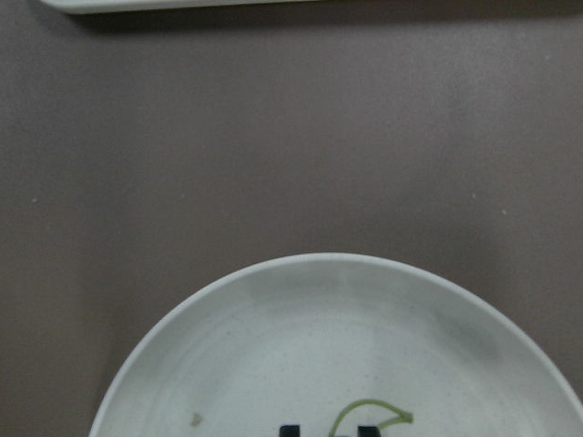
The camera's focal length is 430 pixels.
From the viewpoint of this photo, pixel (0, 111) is 9 in away.
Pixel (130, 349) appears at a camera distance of 8 in.
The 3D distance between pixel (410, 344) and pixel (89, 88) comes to 8 in.
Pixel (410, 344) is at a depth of 7 in.
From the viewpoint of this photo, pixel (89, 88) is 9 in away.
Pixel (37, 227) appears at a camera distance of 8 in.
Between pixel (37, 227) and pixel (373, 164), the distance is 7 in.
